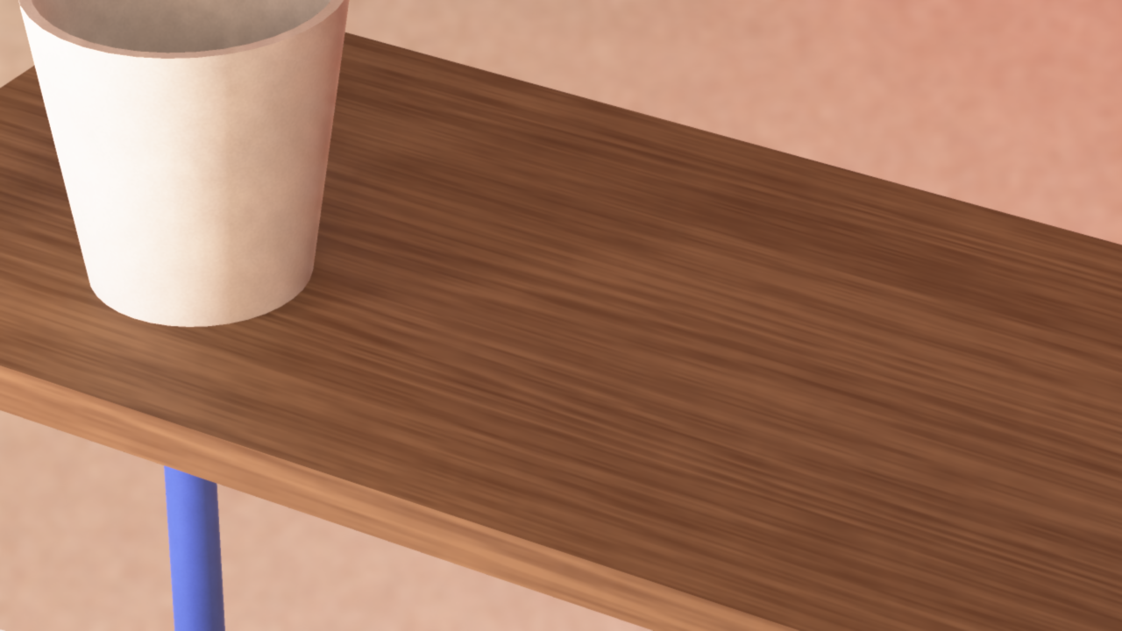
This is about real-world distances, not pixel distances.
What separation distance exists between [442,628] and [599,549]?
5.148ft

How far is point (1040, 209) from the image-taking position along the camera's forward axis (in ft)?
9.572

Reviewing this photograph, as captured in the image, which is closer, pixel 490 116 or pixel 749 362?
pixel 749 362

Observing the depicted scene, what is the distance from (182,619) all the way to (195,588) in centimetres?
1.4

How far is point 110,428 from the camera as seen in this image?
0.971m

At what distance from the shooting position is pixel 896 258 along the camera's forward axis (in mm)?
1024

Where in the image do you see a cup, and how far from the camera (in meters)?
(192, 145), 0.961 meters

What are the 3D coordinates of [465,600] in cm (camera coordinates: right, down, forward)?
(-5.9, 17.6, 249.9)

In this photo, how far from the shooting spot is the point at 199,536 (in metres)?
1.251

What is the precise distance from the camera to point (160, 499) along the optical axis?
8.521 feet

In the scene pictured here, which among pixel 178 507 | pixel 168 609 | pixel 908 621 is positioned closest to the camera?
pixel 908 621

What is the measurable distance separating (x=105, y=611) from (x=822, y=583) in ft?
5.347

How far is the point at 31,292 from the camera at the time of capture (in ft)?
3.317

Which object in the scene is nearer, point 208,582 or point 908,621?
point 908,621

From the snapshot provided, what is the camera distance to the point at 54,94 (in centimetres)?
97.0

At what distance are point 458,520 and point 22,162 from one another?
0.677ft

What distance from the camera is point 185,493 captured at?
124.2 centimetres

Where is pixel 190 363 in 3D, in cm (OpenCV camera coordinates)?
(-9.0, 1.2, 98.2)
